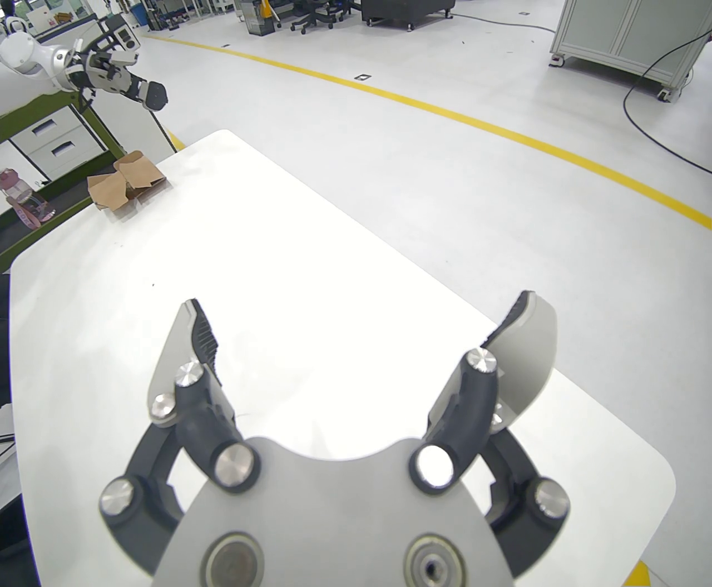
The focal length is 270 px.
closer to camera (the carton near (128, 180) vs the point at (420, 193))	carton near (128, 180)
the point at (603, 135) observed depth (millimeters)	1451
proximity winner the point at (396, 347) vs the point at (218, 449)	point at (218, 449)
sensor-to-point at (382, 307) distance (millimeters)	356
closer to camera (the point at (439, 357) vs the point at (282, 282))	point at (439, 357)
distance between the point at (420, 193) and the carton near (128, 180) (millimeters)	1158
